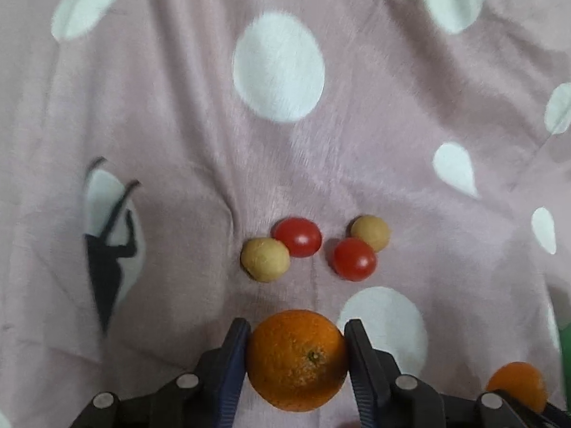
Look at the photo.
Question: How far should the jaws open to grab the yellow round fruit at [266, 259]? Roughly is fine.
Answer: Approx. 3 centimetres.

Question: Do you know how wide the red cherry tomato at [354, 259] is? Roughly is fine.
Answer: Approx. 3 centimetres.

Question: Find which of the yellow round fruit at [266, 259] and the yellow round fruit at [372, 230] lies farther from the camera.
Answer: The yellow round fruit at [372, 230].

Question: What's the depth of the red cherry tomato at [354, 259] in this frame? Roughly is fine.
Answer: Approx. 18 centimetres.

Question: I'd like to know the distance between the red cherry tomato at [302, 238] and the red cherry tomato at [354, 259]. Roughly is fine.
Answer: Approx. 3 centimetres.

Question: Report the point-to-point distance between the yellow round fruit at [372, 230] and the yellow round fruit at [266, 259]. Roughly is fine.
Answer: Approx. 8 centimetres.

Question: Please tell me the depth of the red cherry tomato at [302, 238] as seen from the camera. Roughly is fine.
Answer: Approx. 17 centimetres.

